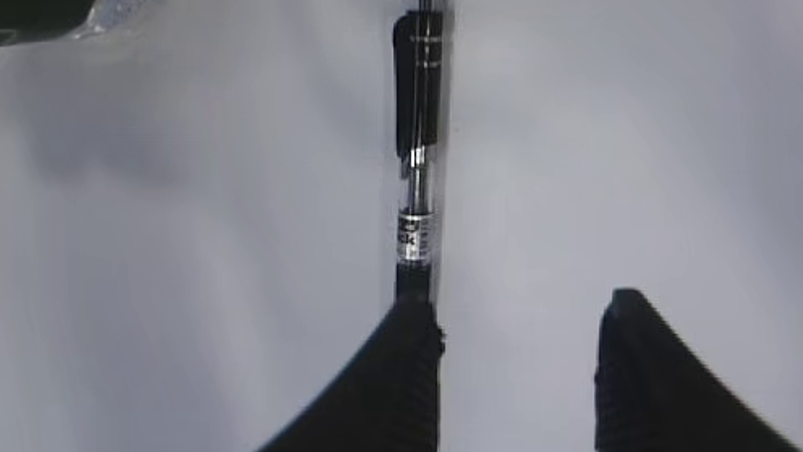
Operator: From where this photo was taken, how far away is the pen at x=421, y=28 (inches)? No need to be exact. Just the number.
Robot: 10
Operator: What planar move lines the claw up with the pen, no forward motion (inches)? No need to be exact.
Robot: 1 to the left and 0 up
